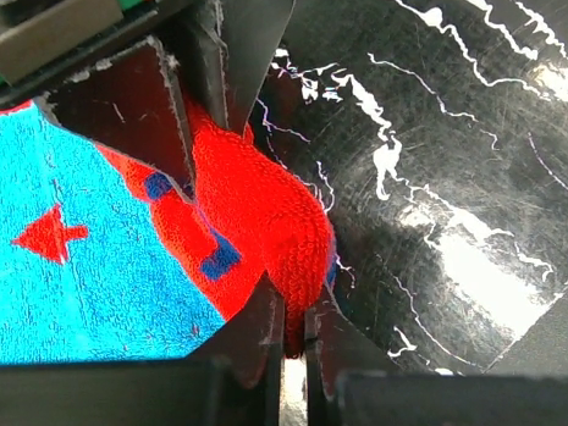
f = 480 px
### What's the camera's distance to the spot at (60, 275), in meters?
The depth is 0.200 m.

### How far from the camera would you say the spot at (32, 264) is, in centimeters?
Looks like 20.3 cm.

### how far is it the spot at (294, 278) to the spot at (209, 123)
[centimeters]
Roughly 5.2 cm in a straight line.

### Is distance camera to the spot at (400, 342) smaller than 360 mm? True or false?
True

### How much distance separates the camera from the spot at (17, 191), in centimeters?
Its depth is about 20.7 cm.

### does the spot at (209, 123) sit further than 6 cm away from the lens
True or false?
True

